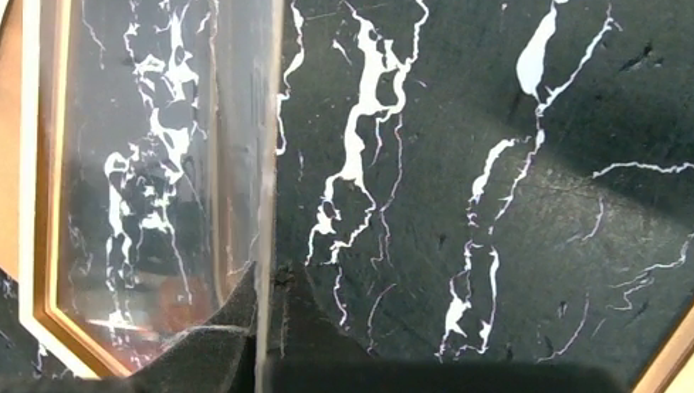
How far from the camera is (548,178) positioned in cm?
20.6

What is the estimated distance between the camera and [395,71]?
224 mm

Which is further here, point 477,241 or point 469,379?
point 477,241

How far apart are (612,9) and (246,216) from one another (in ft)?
0.58

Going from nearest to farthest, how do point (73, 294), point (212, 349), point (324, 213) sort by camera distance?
point (212, 349) < point (324, 213) < point (73, 294)

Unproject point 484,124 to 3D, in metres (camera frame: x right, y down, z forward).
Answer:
(0.046, -0.025, 0.213)

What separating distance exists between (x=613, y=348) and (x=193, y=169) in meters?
0.19

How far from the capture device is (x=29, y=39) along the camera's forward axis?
12.81 inches

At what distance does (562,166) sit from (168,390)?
18.5 centimetres

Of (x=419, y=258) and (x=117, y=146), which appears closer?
(x=419, y=258)

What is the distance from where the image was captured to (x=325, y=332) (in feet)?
0.31

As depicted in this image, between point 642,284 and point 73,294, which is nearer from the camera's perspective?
point 642,284

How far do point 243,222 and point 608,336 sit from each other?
0.534ft

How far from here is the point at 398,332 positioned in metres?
0.26

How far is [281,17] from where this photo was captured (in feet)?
0.80

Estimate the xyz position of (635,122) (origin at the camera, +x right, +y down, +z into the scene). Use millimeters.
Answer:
(85, -22, 188)

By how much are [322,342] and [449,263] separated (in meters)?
0.15

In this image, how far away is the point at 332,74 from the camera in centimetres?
23.9

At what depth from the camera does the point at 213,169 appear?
288mm

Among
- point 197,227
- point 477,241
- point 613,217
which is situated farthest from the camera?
point 197,227

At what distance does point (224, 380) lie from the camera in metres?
0.07

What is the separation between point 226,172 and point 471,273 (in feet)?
0.41

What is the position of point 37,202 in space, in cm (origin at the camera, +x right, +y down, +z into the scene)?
(-18.6, 0.3, 35.6)
